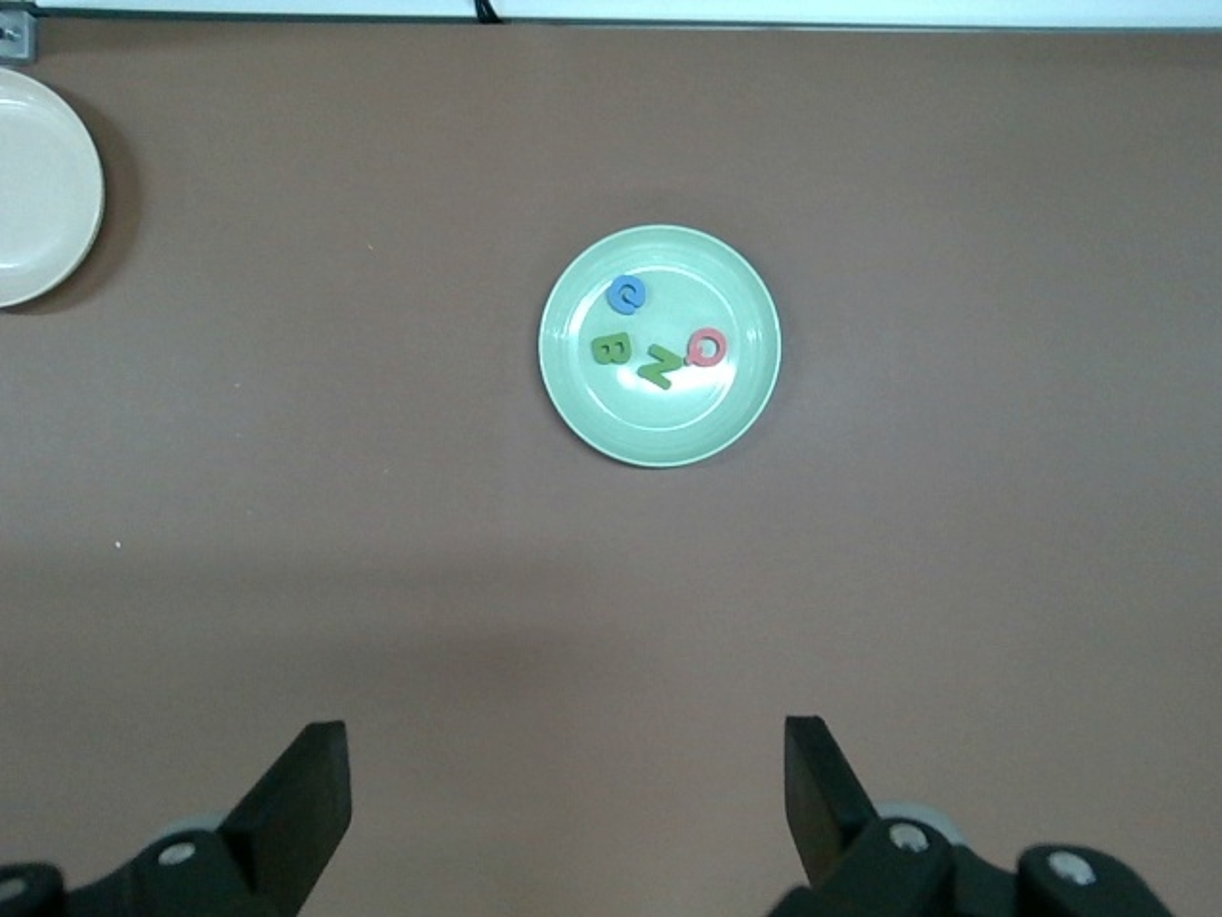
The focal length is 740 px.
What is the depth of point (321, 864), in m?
0.136
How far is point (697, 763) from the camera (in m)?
0.629
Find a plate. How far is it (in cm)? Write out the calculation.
Pixel: (659, 333)
Edge pixels: (659, 226), (659, 467)
Size in the image = 467 - 226 = 241 px
Real size ≈ 19.9 cm
Depth = focal length * real size / size in the image = 740 * 19.9 / 241 = 61.1 cm
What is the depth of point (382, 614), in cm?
62.9
